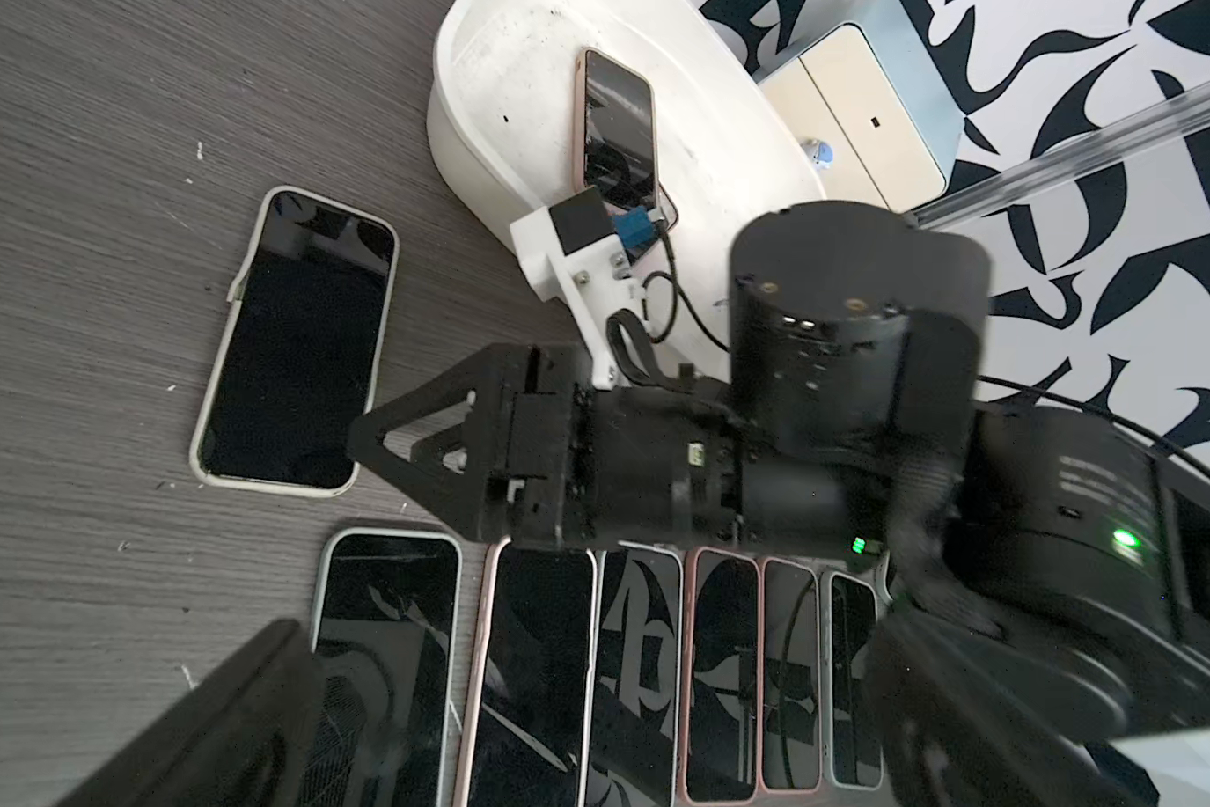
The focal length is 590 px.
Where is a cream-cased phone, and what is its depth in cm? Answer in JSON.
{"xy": [298, 344], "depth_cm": 31.7}
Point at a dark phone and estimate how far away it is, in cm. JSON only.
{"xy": [617, 128], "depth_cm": 48.7}
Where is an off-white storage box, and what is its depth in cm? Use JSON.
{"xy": [500, 61], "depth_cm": 46.3}
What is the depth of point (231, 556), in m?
0.277
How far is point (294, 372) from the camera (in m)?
0.312
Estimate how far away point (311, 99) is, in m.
0.362
